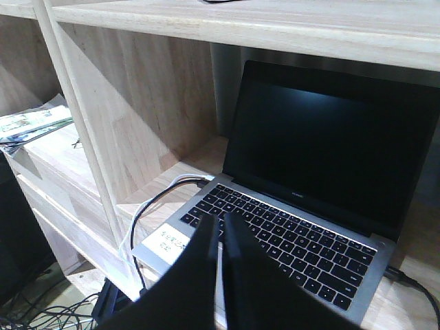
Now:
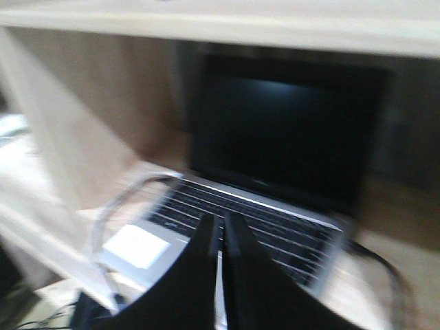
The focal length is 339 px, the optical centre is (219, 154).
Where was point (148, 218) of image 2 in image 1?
[180, 218]
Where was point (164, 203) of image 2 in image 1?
[196, 204]
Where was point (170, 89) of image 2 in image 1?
[211, 91]
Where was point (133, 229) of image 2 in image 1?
[164, 227]
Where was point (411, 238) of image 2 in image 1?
out of view
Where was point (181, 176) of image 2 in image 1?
[214, 179]
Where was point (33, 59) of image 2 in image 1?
[84, 55]
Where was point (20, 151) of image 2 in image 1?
[63, 142]
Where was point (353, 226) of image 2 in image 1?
[396, 252]
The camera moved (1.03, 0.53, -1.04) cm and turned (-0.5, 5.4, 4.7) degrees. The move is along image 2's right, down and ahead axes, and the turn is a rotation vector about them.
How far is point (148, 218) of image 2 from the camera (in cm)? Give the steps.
Match in image 1: (180, 218)
Lens distortion: small
With the camera's turn undone = (180, 218) rotated by (0.5, -5.4, -4.7) degrees = (153, 220)
Parallax in x = 153 − 148 = 5 px, too small to triangulate
Estimated depth ≈ 54.3 cm
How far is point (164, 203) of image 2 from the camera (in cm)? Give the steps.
Match in image 1: (196, 204)
Lens distortion: small
With the camera's turn undone = (196, 204) rotated by (0.5, -5.4, -4.7) degrees = (168, 205)
Parallax in x = 168 − 164 = 4 px, too small to triangulate
Estimated depth ≈ 56.9 cm
